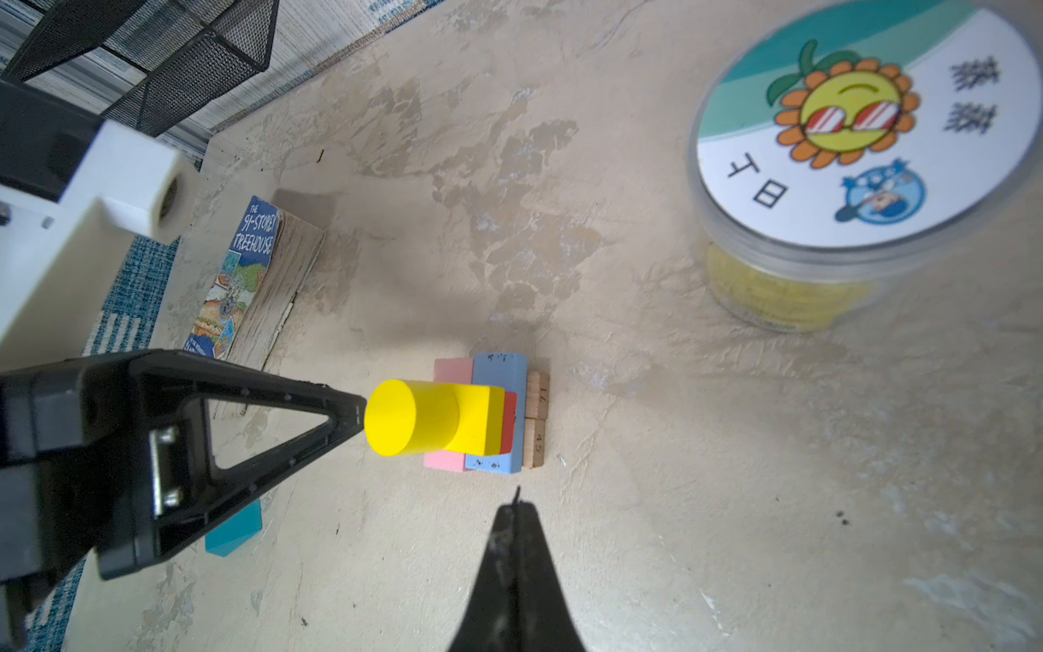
In a depth map where nearer surfaces are rendered brighter, which of the light blue block near column 230, row 535 or the yellow cylinder near column 410, row 411 would appear darker?
the light blue block
For an observer way out past the printed lid near column 871, row 120 and the yellow cylinder near column 410, row 411, facing the camera, which would be the foreground object, the printed lid near column 871, row 120 or the yellow cylinder near column 410, row 411?
the yellow cylinder
Suppose a hand passes sideways just in front of the lens, blocking the yellow cylinder near column 410, row 411 later than the light blue block near column 230, row 535. From which side, left or right, did it enter?
left
Suppose a half-photo thumbnail must exclude the printed lid near column 871, row 120. Which half, left or right, should it show?
left
If the picture were reflected across its vertical centre line, is the printed lid near column 871, row 120 then to the left or right of the yellow cylinder near column 410, row 411?
left
If the robot turned its wrist camera as little as possible so that the light blue block near column 230, row 535 just slipped out of view, would it turn left or right?
right
